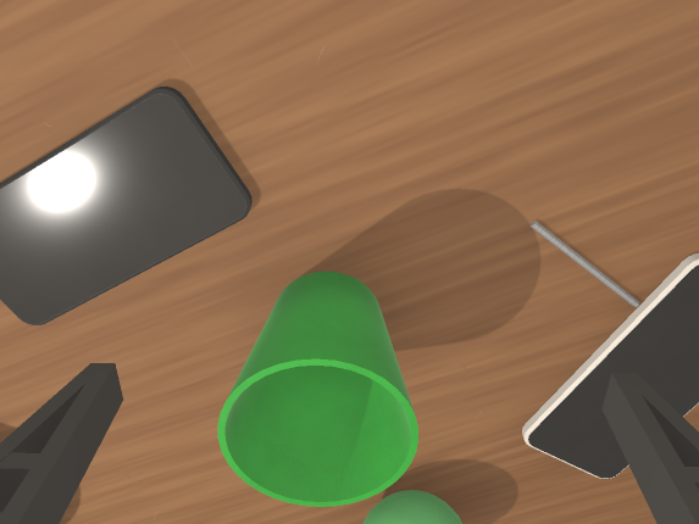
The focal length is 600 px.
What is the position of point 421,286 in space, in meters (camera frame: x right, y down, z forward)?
(0.037, 0.013, 0.309)

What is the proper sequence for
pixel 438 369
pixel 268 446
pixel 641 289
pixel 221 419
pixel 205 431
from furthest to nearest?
pixel 205 431, pixel 438 369, pixel 641 289, pixel 268 446, pixel 221 419

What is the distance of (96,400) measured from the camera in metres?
0.10

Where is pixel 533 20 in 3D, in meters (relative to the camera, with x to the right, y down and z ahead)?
(0.076, -0.099, 0.246)

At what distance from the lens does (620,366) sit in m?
0.32

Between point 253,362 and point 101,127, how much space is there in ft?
0.40

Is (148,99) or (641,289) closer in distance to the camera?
(148,99)

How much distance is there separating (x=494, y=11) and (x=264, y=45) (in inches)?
3.77

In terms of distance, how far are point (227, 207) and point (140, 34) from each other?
0.264 ft

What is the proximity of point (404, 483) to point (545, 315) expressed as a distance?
145 millimetres

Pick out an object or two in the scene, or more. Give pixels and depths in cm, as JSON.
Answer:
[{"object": "cup", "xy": [320, 408], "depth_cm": 30.1}, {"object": "phone", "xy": [104, 208], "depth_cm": 28.1}]

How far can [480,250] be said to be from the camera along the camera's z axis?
0.977ft

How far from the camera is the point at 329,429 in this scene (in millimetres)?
291

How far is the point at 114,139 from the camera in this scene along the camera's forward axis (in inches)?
10.41

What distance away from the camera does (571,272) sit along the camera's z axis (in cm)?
30.3

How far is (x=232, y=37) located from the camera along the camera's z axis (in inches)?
9.88

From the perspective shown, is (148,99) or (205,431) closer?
(148,99)

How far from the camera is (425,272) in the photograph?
304mm
